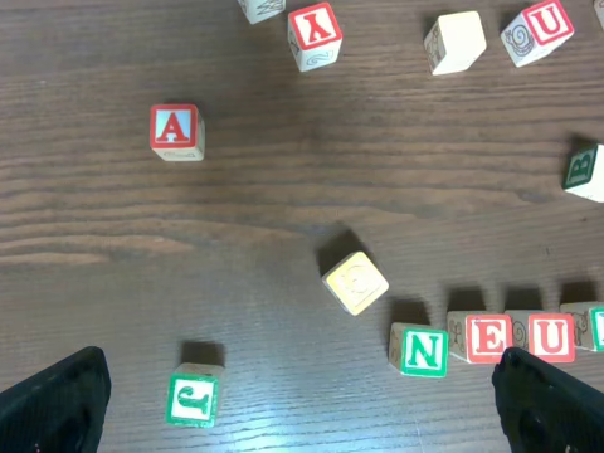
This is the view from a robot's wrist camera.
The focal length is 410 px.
The green block @ 193,398 is how far from the camera? Answer in millimeters.
248 mm

The yellow block @ 356,282 is how far from the camera? Answer in millimeters.
260 mm

Give me the width of the yellow block @ 356,282, please. Answer in millimeters.
33 mm

How far apart, point to point, are the green block @ 193,398 and the yellow block @ 356,282? Answer in millimeters.
123 mm

